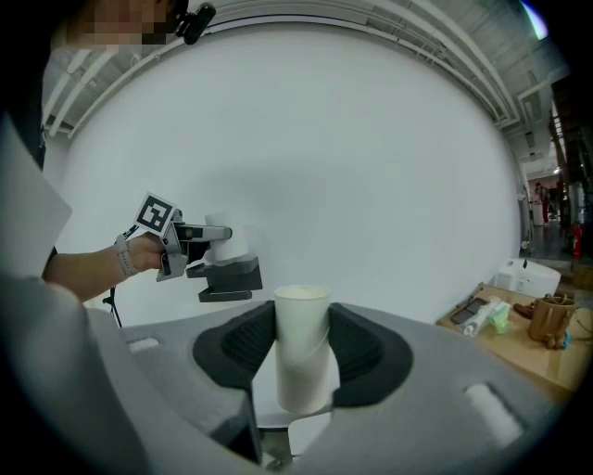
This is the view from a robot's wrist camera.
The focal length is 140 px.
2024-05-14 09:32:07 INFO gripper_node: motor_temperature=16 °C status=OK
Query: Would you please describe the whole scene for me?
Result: A gripper in the foreground holds a white cup between its black-padded jaws, in front of a large plain white wall. On the left, a person's arm reaches out with another gripper device that carries a black-and-white marker. On the right there is a wooden table with assorted items on it, and an open indoor area lies beyond.
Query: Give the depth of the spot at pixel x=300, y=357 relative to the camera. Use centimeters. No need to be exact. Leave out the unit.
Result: 9
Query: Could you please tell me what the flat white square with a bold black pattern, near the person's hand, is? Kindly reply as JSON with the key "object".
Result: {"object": "fiducial marker"}
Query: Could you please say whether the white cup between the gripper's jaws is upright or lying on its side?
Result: It is upright.
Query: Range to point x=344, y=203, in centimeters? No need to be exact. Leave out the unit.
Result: 40
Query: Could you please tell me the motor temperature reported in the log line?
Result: 16 °C
